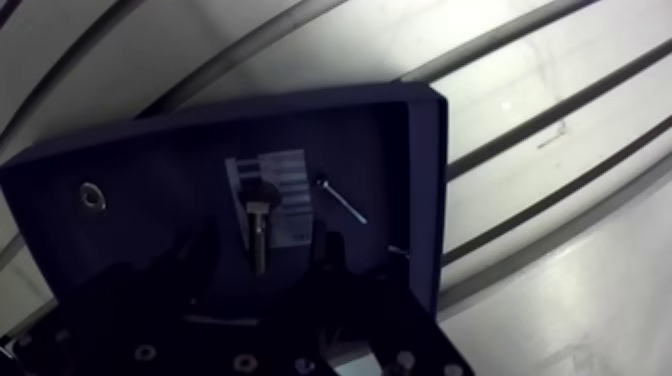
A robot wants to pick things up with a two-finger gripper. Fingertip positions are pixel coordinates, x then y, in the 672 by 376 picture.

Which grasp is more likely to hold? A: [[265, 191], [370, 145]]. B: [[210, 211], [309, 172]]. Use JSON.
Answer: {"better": "B", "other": "finger_hits_object"}

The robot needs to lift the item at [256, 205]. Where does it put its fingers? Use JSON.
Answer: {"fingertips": [[244, 166], [271, 224]]}

